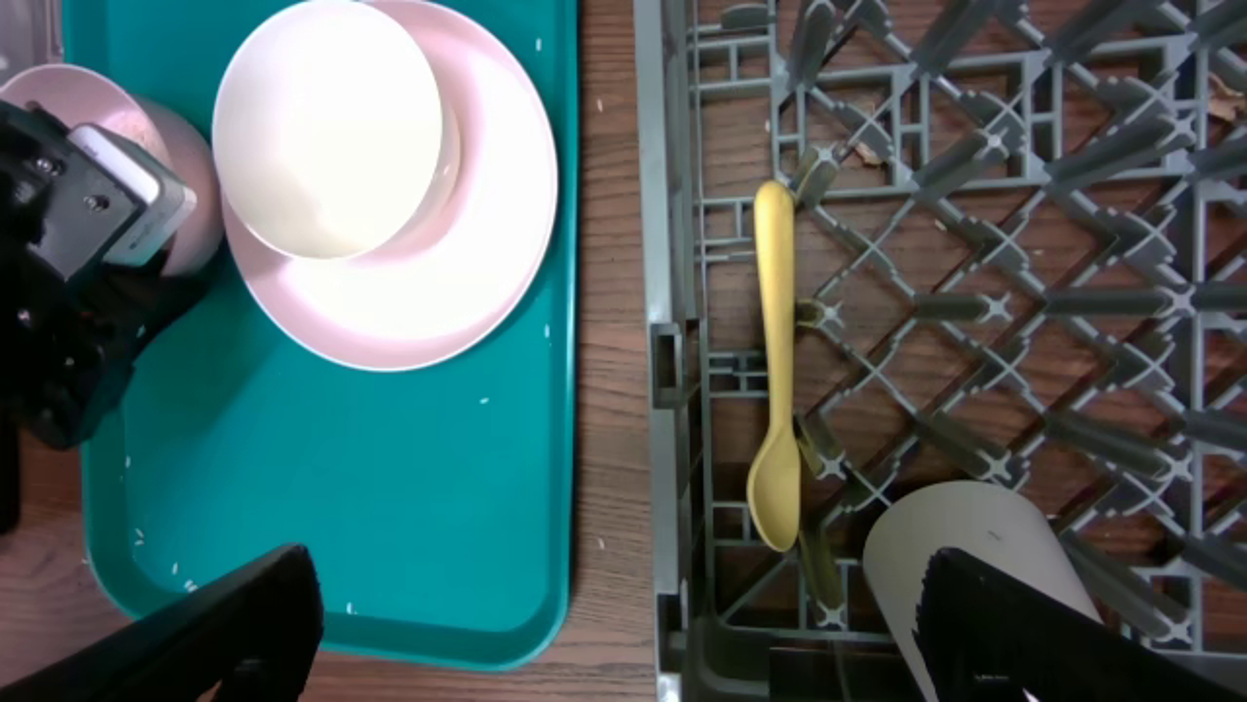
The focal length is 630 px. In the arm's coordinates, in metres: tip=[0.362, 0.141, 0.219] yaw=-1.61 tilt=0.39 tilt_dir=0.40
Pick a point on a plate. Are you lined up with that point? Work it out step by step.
Plate: pixel (386, 311)
Spot straight below the gripper: (682, 422)
Offset right in the picture ≈ -0.168 m
Offset up in the picture ≈ 0.035 m
Picture right, in the arm's axes = (cos(yaw), sin(yaw)) = (cos(-1.61), sin(-1.61)) = (-0.039, -0.999)
Picture up, in the arm's axes = (-sin(yaw), cos(yaw)) = (0.999, -0.039)
Move = offset right × picture right + offset up × picture up = -0.168 × (-0.039, -0.999) + 0.035 × (0.999, -0.039) = (0.042, 0.166) m
New position = tip + move = (0.362, 0.141) + (0.042, 0.166) = (0.404, 0.307) m
Distance to move = √(0.042² + 0.166²) = 0.171 m
Lined up (within 0.02 m)? 0.171 ≥ 0.02, so no
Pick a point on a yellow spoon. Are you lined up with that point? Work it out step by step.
Yellow spoon: pixel (772, 488)
Spot straight below the gripper: (682, 422)
Offset right in the picture ≈ 0.033 m
Offset up in the picture ≈ -0.036 m
Picture right, in the arm's axes = (cos(yaw), sin(yaw)) = (cos(-1.61), sin(-1.61)) = (-0.039, -0.999)
Picture up, in the arm's axes = (-sin(yaw), cos(yaw)) = (0.999, -0.039)
Move = offset right × picture right + offset up × picture up = 0.033 × (-0.039, -0.999) + (-0.036) × (0.999, -0.039) = (-0.037, -0.032) m
New position = tip + move = (0.362, 0.141) + (-0.037, -0.032) = (0.325, 0.109) m
Distance to move = √((-0.037)² + (-0.032)²) = 0.049 m
Lined up (within 0.02 m)? 0.049 ≥ 0.02, so no
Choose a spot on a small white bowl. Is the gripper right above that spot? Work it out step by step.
Small white bowl: pixel (336, 129)
Spot straight below the gripper: (682, 422)
Offset right in the picture ≈ -0.195 m
Offset up in the picture ≈ 0.132 m
Picture right, in the arm's axes = (cos(yaw), sin(yaw)) = (cos(-1.61), sin(-1.61)) = (-0.039, -0.999)
Picture up, in the arm's axes = (-sin(yaw), cos(yaw)) = (0.999, -0.039)
Move = offset right × picture right + offset up × picture up = -0.195 × (-0.039, -0.999) + 0.132 × (0.999, -0.039) = (0.139, 0.190) m
New position = tip + move = (0.362, 0.141) + (0.139, 0.190) = (0.501, 0.331) m
Distance to move = √(0.139² + 0.190²) = 0.235 m
Lined up (within 0.02 m)? 0.235 ≥ 0.02, so no
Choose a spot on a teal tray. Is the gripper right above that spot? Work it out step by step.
Teal tray: pixel (265, 449)
Spot straight below the gripper: (682, 422)
Offset right in the picture ≈ -0.249 m
Offset up in the picture ≈ -0.046 m
Picture right, in the arm's axes = (cos(yaw), sin(yaw)) = (cos(-1.61), sin(-1.61)) = (-0.039, -0.999)
Picture up, in the arm's axes = (-sin(yaw), cos(yaw)) = (0.999, -0.039)
Move = offset right × picture right + offset up × picture up = -0.249 × (-0.039, -0.999) + (-0.046) × (0.999, -0.039) = (-0.036, 0.251) m
New position = tip + move = (0.362, 0.141) + (-0.036, 0.251) = (0.326, 0.392) m
Distance to move = √((-0.036)² + 0.251²) = 0.254 m
Lined up (within 0.02 m)? 0.254 ≥ 0.02, so no
